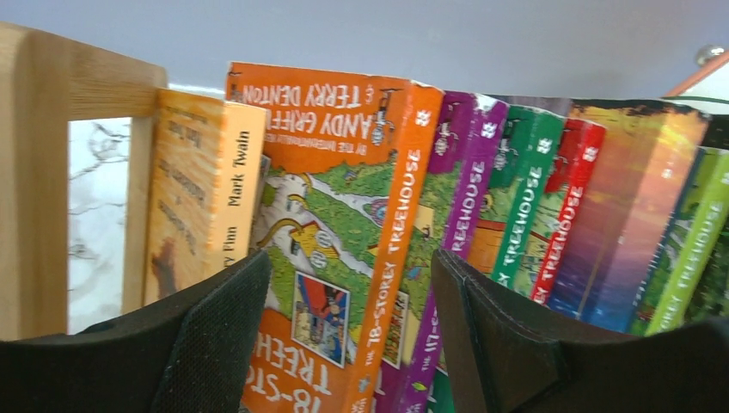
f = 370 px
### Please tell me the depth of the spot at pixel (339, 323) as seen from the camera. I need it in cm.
17.5 centimetres

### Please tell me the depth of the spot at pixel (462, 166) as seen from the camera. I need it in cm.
15.6 centimetres

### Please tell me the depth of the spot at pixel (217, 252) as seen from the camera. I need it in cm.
16.3 centimetres

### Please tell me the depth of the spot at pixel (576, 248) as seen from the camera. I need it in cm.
17.5 centimetres

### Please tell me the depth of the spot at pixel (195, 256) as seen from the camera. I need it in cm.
17.2 centimetres

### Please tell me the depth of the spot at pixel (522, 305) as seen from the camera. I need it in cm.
8.9 centimetres

